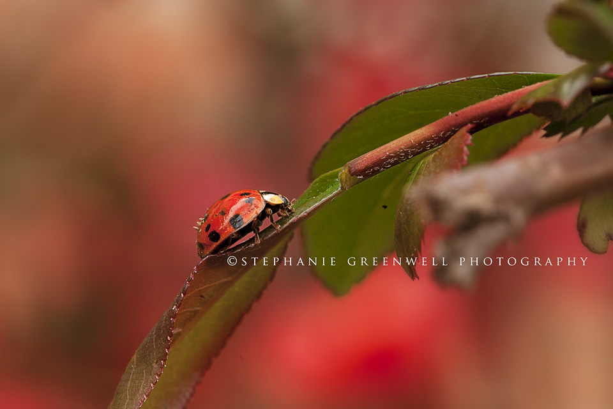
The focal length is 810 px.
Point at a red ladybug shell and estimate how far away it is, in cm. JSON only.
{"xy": [228, 218], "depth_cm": 6.4}
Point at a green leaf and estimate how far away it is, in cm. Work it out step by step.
Location: (411, 115)
Opposite edges: (311, 165), (555, 75)
Span in pixels = sqrt((555 - 311)**2 + (165 - 75)**2) = 260 px
Real span ~ 1.7 cm
Distance = focal length * real span / span in pixels = 810 * 1.7 / 260 = 5.3 cm
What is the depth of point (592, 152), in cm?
3.5
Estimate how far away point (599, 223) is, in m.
0.048
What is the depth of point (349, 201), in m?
0.057
